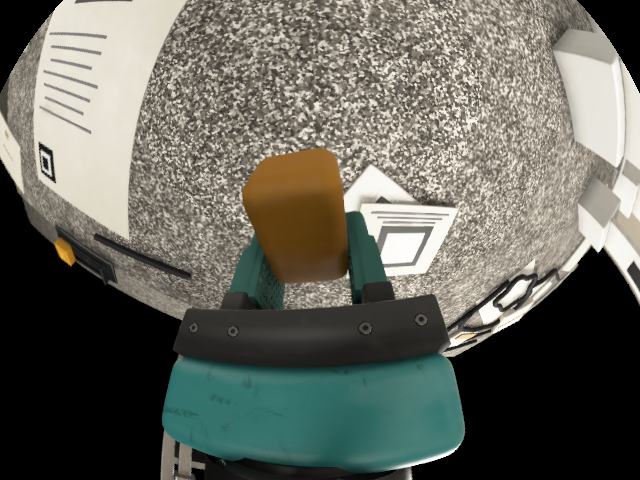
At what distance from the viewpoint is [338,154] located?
22.9 centimetres

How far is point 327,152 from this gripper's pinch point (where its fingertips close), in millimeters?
59

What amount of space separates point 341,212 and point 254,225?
0.04m

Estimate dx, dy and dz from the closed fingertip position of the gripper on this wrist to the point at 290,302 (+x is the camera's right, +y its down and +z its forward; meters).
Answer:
(-0.056, 0.128, 0.288)

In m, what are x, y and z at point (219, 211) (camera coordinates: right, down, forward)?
(-0.139, -0.040, 0.270)

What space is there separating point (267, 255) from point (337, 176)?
4.6 centimetres

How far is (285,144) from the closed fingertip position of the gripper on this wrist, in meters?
0.14

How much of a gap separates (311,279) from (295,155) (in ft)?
0.19

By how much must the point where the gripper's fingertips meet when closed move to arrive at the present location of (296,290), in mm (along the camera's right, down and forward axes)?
(-40, 95, 261)

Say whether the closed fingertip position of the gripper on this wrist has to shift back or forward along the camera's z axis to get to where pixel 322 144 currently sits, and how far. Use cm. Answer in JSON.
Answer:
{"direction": "forward", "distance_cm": 8.9}

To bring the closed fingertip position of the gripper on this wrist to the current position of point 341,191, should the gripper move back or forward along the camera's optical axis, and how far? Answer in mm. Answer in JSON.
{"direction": "back", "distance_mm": 54}

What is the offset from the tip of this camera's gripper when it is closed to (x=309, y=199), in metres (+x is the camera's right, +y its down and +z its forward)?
(0.001, -0.014, -0.058)

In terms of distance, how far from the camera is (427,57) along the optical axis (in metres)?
0.15

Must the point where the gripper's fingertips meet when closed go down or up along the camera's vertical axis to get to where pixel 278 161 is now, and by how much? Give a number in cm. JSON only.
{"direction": "up", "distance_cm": 3.4}

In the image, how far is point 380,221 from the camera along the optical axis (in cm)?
27.9

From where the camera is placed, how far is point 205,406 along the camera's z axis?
42mm

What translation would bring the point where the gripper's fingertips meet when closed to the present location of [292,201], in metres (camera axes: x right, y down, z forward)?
(-0.005, -0.014, -0.058)

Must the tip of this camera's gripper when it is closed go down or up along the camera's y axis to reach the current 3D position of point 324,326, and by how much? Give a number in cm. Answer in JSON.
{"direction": "down", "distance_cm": 2.6}

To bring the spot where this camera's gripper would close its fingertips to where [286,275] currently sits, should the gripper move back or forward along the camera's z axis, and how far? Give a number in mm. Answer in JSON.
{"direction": "back", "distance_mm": 31}

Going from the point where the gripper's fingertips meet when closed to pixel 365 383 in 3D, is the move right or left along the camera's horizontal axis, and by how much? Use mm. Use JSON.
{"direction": "right", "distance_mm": 16}
